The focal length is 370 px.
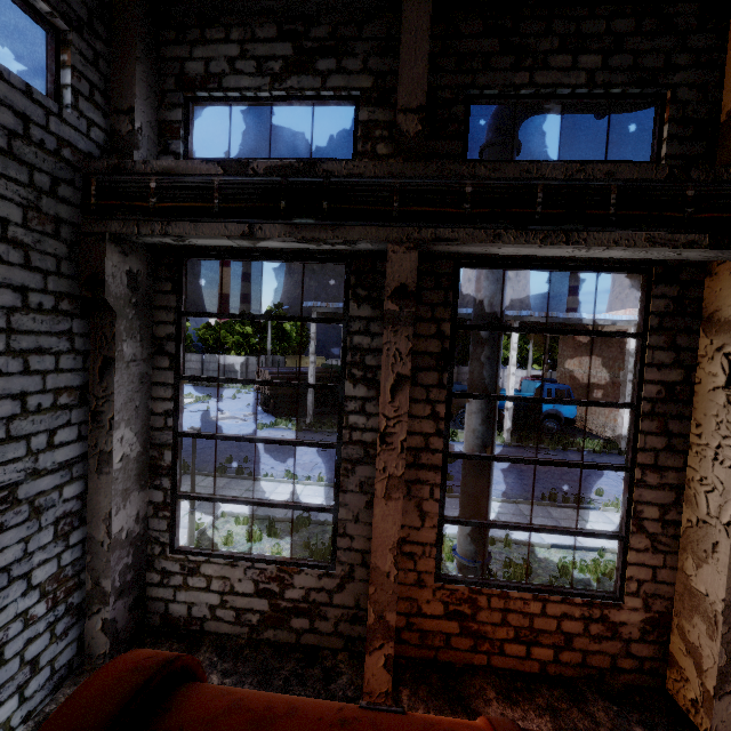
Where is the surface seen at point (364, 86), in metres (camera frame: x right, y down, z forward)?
(-0.01, -4.32, 5.65)

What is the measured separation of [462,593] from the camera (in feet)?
19.2

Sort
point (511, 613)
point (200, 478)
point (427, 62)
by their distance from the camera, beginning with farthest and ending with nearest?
point (200, 478)
point (511, 613)
point (427, 62)

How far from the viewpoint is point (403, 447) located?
5027mm

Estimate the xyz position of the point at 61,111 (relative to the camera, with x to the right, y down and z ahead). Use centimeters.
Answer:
(-394, -329, 473)

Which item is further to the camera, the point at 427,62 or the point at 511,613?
the point at 511,613

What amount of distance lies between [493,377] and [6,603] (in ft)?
24.7

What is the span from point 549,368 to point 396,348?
53.2 meters

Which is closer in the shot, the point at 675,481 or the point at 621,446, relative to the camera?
the point at 675,481

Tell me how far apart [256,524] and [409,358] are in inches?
344

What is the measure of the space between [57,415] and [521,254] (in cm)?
668

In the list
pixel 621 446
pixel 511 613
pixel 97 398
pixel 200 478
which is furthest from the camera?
pixel 621 446

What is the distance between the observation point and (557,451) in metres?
21.6

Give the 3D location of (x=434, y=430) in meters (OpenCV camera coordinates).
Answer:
(1.09, 1.02, 5.78)

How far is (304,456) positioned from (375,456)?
12962 mm

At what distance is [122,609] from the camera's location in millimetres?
5816

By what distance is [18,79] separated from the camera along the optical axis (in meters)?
4.21

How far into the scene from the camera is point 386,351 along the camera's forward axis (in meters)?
5.00

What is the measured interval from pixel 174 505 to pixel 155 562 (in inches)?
41.8

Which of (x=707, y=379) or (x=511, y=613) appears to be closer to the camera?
(x=707, y=379)

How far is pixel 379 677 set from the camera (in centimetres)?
520

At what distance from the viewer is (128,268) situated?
5520mm

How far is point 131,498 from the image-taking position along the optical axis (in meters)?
5.88
